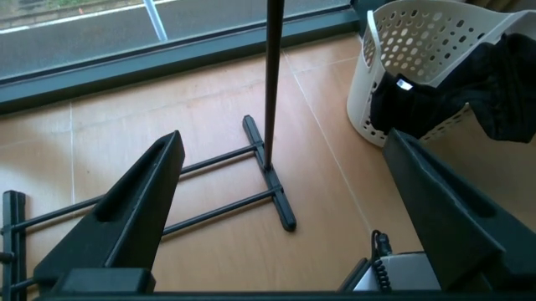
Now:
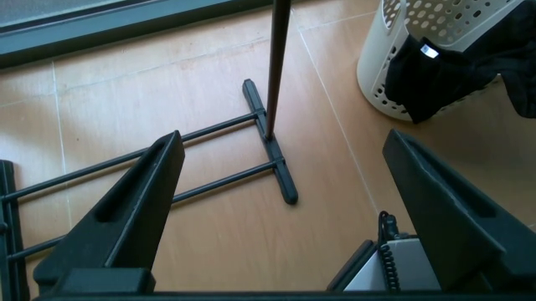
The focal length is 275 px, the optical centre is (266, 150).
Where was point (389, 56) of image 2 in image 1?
[371, 91]
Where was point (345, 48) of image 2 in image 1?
[335, 88]
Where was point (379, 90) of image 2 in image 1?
[367, 122]
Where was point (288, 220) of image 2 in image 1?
[287, 246]
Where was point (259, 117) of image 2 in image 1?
[258, 149]
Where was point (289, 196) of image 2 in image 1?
[287, 223]
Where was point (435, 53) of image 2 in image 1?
[410, 86]
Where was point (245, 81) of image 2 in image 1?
[245, 117]
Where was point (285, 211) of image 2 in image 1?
[284, 238]
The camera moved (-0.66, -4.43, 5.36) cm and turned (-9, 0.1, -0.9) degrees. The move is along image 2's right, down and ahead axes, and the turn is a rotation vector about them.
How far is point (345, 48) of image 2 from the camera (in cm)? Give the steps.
In image 1: (335, 88)
Lens distortion: small
With the camera's turn undone = (335, 88) rotated by (9, -0.1, 0.9) degrees = (339, 42)
Disparity in x = 339 − 345 = -6 px, too small to triangulate
Estimated depth ≈ 95.5 cm
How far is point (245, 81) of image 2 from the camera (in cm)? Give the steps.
In image 1: (245, 117)
Lens distortion: small
With the camera's turn undone = (245, 117) rotated by (9, -0.1, 0.9) degrees = (245, 72)
Disparity in y = 72 − 81 = -9 px, too small to triangulate
Estimated depth ≈ 87.8 cm
